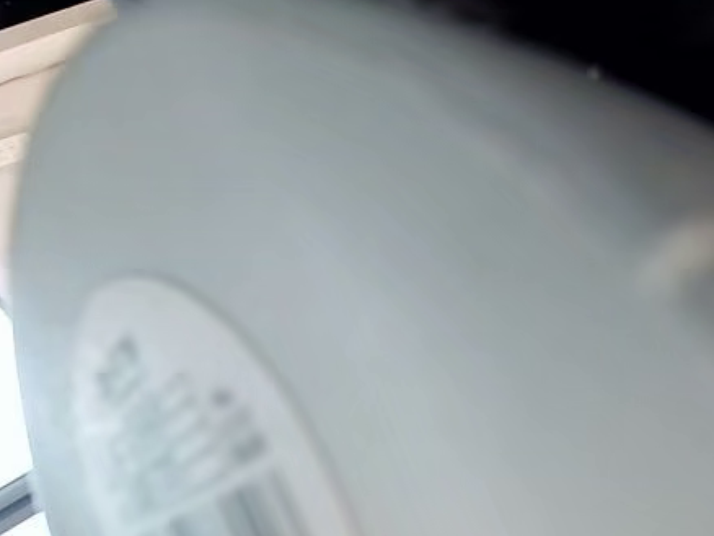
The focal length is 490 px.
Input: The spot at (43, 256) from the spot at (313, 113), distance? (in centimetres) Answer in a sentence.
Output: Between the spot at (43, 256) and the spot at (313, 113), the distance is 7.8 cm.
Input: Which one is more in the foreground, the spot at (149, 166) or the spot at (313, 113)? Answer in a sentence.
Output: Of the spot at (149, 166) and the spot at (313, 113), the shallower in depth is the spot at (313, 113).
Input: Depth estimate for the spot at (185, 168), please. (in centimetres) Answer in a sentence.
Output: The spot at (185, 168) is at a depth of 7.9 cm.
